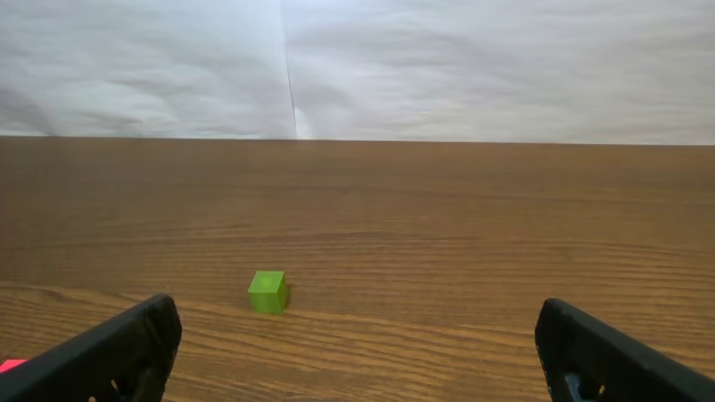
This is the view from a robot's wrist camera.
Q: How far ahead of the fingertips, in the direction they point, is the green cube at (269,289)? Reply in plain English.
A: In the pointing direction, the distance still to close between the jaws and the green cube at (269,289) is 17.3 centimetres.
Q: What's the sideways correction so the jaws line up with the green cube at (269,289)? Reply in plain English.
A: The lateral move that lines the hand up with the green cube at (269,289) is 7.9 centimetres left.
